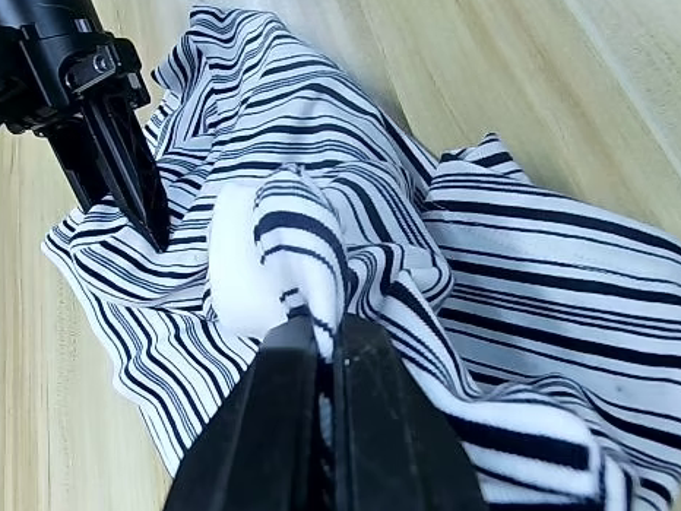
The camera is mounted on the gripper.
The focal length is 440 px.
Input: What depth would a depth sensor at the camera report for the spot located at <455, 294>?
Output: ~163 mm
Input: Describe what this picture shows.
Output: A black gripper pinches a crumpled white fabric with dark stripes on a light wood-grain surface, while another black gripper reaches in at the upper left.
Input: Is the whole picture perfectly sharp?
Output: No, it looks a little soft, especially on the dark gripper jaws close to the camera.
Input: For the log: distance between the spot located at <455, 294> and the surface at <542, 440>?
Output: ~90 mm
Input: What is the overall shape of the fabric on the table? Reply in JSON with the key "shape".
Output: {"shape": "irregular and crumpled"}
Input: The surface at <542, 440> is it farther from camera than the surface at <499, 78>?
Output: no
